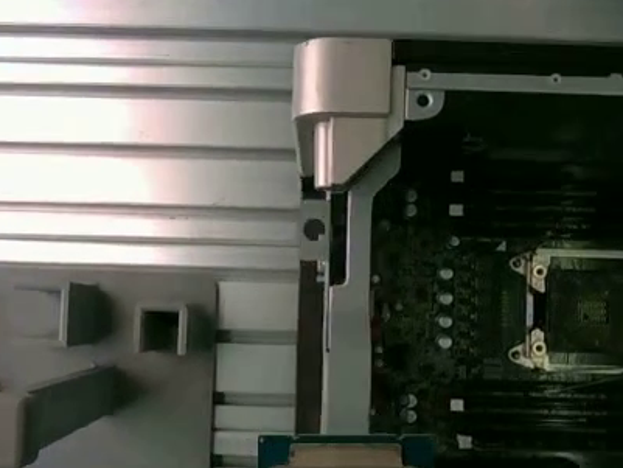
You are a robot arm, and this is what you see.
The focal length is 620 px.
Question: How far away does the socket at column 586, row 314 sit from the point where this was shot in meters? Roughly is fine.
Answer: 0.37

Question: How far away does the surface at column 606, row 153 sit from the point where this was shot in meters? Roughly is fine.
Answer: 0.36

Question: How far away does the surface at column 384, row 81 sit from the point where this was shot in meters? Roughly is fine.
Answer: 0.24

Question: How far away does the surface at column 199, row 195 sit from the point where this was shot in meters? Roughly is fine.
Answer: 0.41

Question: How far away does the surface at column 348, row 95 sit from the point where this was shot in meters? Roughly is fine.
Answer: 0.24

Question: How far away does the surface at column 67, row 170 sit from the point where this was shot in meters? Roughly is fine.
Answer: 0.41

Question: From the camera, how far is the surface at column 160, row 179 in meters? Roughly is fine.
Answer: 0.41

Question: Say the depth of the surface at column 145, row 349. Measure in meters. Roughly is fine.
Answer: 0.35

